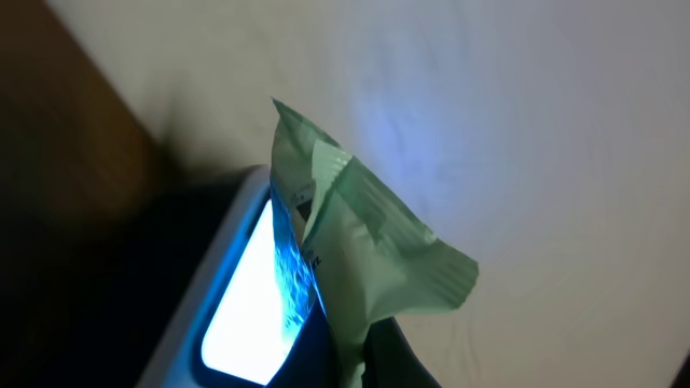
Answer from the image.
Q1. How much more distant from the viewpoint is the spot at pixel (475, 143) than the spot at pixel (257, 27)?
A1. 3.6 cm

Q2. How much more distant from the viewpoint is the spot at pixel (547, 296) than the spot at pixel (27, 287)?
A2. 16.7 cm

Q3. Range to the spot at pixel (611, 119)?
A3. 19.2 cm

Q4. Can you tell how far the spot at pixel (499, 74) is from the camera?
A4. 17.9 cm

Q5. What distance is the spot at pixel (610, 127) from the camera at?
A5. 19.5 cm

